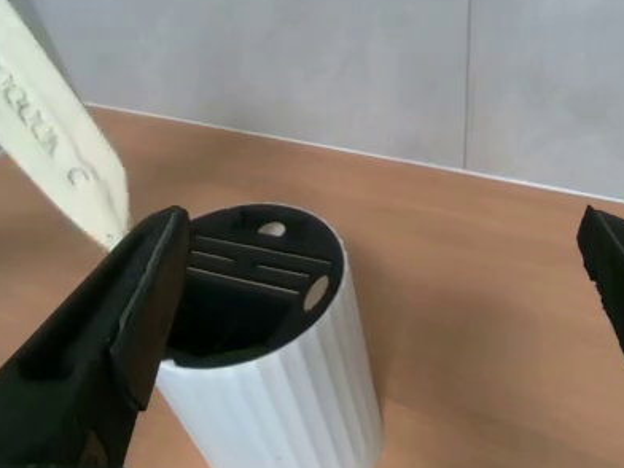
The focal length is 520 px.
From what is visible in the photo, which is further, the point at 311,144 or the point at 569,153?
the point at 311,144

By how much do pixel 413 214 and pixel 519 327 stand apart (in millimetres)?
218

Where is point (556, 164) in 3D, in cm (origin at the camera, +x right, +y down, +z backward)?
(30.3, -8.6, -62.5)

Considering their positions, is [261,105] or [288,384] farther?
[261,105]

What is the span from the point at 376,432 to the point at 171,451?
0.19m

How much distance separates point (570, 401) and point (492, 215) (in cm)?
26.9

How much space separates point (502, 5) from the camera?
0.55 meters

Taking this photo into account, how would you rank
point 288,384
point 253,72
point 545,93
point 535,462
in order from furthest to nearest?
point 253,72
point 545,93
point 535,462
point 288,384

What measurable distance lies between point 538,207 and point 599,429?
299 millimetres

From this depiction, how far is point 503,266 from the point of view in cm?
58.9

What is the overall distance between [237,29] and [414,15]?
279 mm

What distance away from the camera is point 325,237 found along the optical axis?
13.78 inches

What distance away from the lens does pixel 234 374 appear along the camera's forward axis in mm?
282

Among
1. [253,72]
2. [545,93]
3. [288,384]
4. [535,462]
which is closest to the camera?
[288,384]

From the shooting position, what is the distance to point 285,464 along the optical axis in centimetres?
33.4

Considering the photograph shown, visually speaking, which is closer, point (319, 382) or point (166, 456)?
point (319, 382)

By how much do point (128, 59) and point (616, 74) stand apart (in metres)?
0.78

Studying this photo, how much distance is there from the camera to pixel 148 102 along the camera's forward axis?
3.259 feet

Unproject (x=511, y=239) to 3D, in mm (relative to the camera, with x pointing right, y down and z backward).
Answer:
(244, 7, -620)

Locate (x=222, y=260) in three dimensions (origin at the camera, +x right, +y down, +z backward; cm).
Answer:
(-6.0, 1.8, -35.6)

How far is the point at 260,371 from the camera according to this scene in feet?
0.93

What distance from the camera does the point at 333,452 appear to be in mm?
351

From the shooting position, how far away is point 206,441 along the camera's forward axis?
0.34 metres
